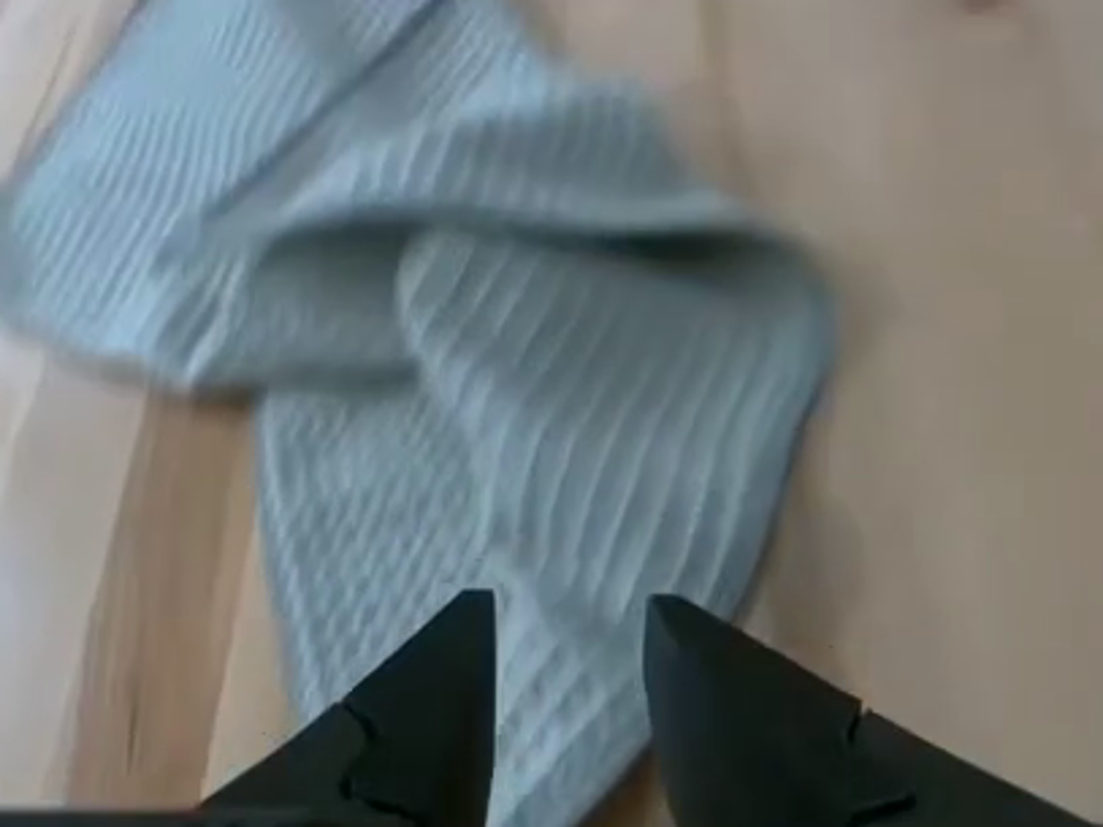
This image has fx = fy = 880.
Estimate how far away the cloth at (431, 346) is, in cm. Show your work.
True size ≈ 16.7 cm
Opposite edges: (259, 513), (660, 125)
Size in the image = √((660 - 259)² + (513 - 125)²) = 558 px
Depth = focal length · true size / size in the image = 880 · 16.7 / 558 = 26.3 cm
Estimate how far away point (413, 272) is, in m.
0.256
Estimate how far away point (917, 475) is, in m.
0.201
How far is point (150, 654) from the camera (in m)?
0.229
